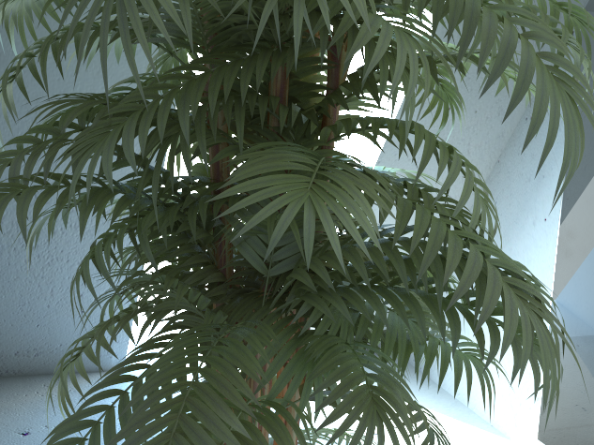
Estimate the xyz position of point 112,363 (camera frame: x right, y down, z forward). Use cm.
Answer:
(-67, 52, 311)

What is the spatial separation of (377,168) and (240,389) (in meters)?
0.59

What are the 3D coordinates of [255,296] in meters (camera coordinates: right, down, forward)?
(-0.06, 0.10, 1.17)

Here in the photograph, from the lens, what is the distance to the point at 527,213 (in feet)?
8.50

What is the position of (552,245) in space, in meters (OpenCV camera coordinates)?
(0.77, 0.07, 2.48)

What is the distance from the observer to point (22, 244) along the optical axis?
2.53 metres

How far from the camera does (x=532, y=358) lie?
967mm

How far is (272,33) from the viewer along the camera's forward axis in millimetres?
1042

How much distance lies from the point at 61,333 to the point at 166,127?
2.01 m

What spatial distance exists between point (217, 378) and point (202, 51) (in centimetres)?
45

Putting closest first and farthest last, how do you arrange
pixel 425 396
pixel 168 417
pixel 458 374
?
1. pixel 168 417
2. pixel 458 374
3. pixel 425 396

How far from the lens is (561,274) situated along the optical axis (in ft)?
7.99

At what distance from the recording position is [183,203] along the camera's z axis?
1117 mm

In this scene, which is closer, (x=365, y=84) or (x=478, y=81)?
(x=365, y=84)

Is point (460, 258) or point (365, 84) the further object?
point (365, 84)

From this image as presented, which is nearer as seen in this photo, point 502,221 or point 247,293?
point 247,293

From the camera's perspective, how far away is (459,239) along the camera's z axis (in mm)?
932

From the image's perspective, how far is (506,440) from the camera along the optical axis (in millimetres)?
2687

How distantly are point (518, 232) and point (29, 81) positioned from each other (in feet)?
5.01

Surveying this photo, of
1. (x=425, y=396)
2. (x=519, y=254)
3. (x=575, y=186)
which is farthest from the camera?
(x=425, y=396)

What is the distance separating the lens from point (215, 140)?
3.30 ft

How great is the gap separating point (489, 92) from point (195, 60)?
5.25 ft

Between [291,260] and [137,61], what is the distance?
1175 mm
